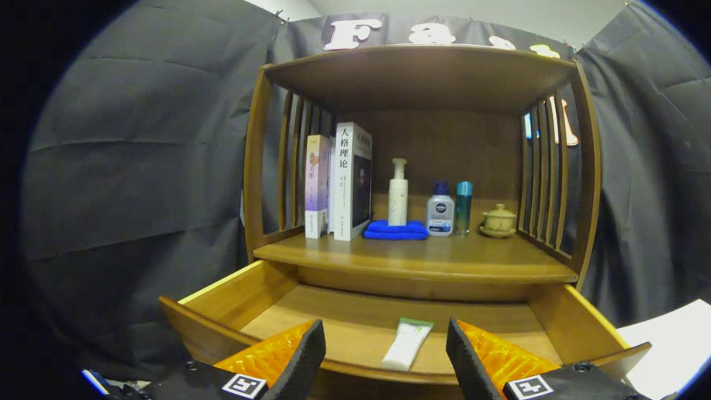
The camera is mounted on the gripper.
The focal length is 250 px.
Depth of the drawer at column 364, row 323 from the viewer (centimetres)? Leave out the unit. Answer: 34.3
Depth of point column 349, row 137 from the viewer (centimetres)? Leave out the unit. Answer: 46.9
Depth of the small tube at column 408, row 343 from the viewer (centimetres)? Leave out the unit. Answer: 27.3
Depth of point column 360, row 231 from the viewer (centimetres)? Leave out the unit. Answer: 53.2
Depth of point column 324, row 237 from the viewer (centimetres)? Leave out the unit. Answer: 49.7
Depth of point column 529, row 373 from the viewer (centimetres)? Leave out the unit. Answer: 5.8
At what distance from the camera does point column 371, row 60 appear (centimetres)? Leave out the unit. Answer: 36.7
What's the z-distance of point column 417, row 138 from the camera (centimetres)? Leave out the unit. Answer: 62.8
